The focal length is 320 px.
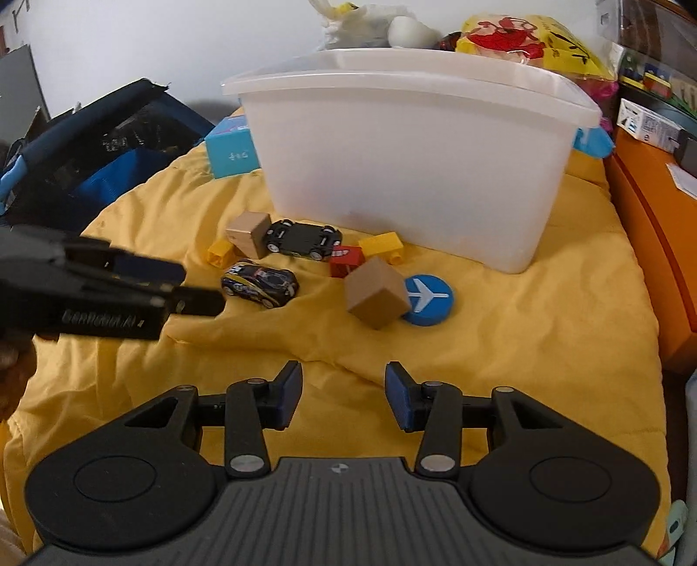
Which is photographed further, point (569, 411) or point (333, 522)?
point (569, 411)

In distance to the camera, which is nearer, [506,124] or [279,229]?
[506,124]

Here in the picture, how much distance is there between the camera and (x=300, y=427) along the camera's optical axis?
6.25 inches

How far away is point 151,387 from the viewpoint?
181 millimetres

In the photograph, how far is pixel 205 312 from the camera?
17.7 centimetres

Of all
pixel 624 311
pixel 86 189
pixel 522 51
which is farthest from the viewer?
pixel 86 189

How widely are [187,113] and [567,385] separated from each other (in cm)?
88.4

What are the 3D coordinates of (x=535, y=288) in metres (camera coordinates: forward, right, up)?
(0.202, 0.134, 0.004)

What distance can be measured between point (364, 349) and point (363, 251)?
3.07 inches

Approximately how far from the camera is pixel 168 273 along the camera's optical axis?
20.0 centimetres

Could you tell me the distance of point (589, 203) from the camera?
0.26m

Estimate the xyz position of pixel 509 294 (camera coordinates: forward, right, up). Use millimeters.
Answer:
(205, 112, 0)

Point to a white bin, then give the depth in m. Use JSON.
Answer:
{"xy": [405, 144], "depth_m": 0.187}

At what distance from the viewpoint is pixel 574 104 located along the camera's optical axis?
0.11 meters

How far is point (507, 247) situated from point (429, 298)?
7.0 cm

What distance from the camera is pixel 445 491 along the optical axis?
1.93 inches

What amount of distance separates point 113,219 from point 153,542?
41.7 cm

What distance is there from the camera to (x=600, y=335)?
0.17m
